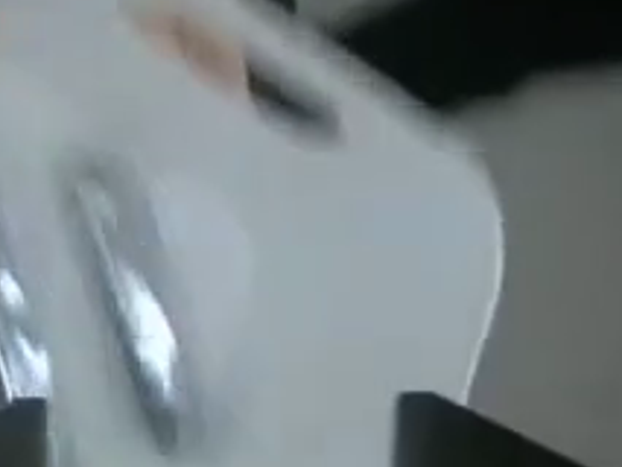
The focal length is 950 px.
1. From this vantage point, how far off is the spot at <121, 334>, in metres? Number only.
0.246
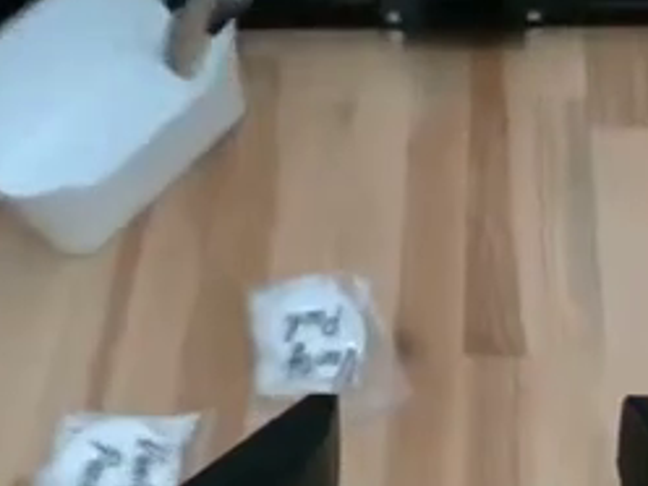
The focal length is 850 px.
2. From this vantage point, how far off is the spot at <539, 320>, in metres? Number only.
0.522
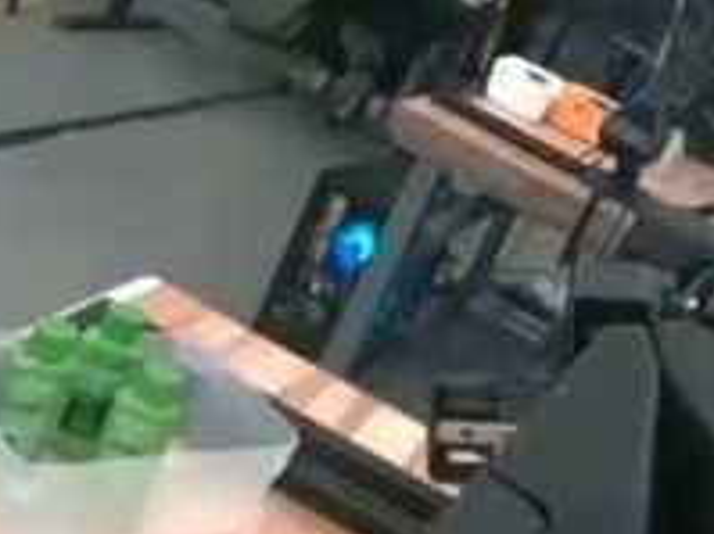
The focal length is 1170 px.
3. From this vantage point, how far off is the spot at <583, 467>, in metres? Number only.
0.075
